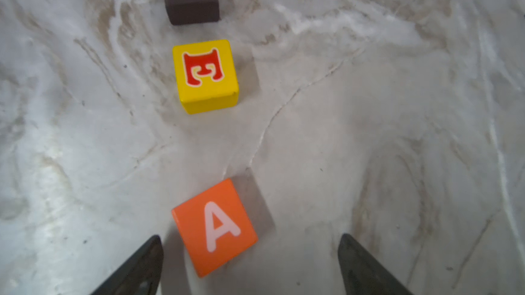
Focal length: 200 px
To point right at the cube at pixel (208, 89), I need to shift 2.1 cm left and 6.1 cm up.
Projected onto the approach axis, the distance from the fingertips to the cube at pixel (208, 89) comes to 3.2 cm.
For the arm to point straight at the block at pixel (214, 226), its up/down shift in the gripper's own frame is 1.3 cm up.
The lateral correction needed for the block at pixel (214, 226) is to the left.
